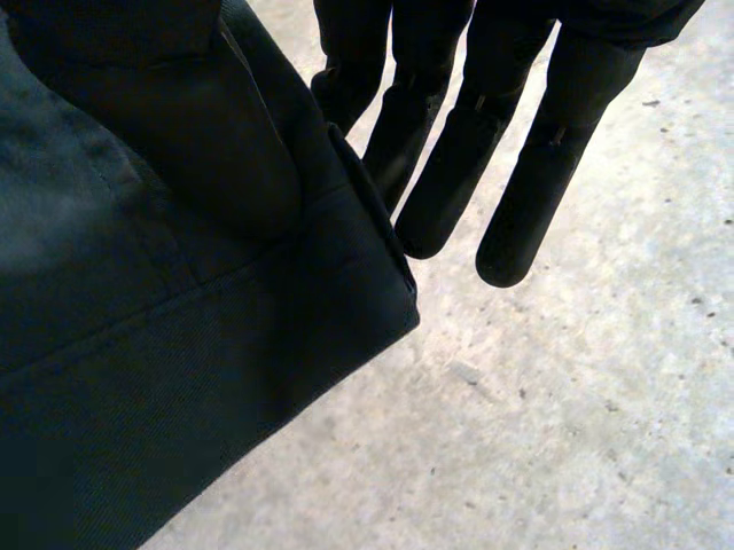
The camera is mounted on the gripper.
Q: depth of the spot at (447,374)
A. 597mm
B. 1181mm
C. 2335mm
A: A
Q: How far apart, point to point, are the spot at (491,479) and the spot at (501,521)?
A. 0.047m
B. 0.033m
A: A
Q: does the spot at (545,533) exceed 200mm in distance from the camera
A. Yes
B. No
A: A
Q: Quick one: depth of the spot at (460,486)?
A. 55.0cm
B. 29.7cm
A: A
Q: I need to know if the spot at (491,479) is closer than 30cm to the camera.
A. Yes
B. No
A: B
